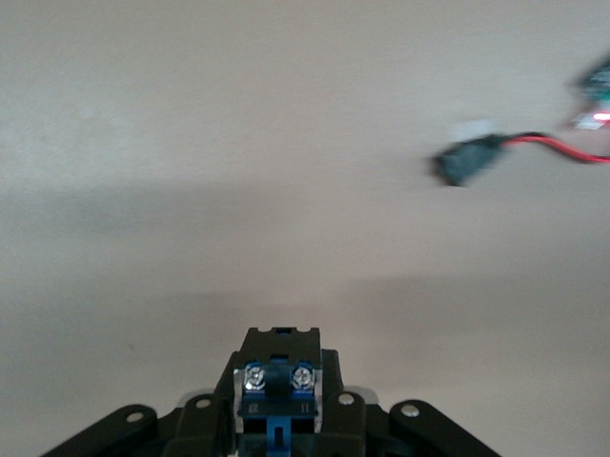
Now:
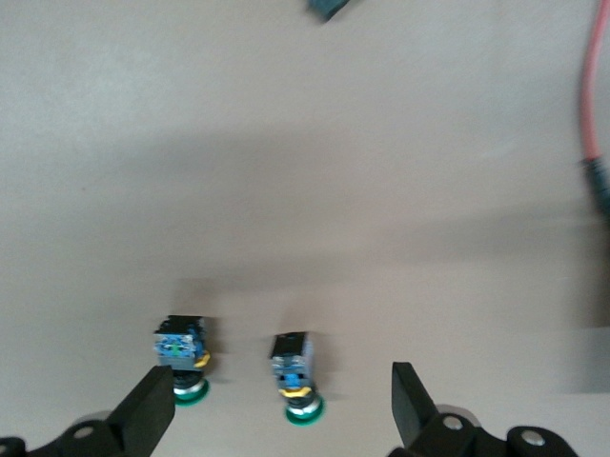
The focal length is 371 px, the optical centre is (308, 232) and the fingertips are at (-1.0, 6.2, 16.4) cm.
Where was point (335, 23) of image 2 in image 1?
[461, 187]
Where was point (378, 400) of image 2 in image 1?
out of view
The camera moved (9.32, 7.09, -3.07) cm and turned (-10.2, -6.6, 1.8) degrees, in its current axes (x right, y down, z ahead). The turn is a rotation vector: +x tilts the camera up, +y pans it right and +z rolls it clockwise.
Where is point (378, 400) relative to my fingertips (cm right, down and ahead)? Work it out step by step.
In image 1: out of view, so can't triangulate
Depth by eye ~ 35.6 cm
Right of the camera ~ 6.9 cm
Down from the camera ~ 16.3 cm
Offset = (right, down, depth) - fingertips = (6.9, 16.3, 35.6) - (-1.0, 6.2, 16.4) = (7.9, 10.1, 19.2) cm
Would the fingertips close on that exact spot? no
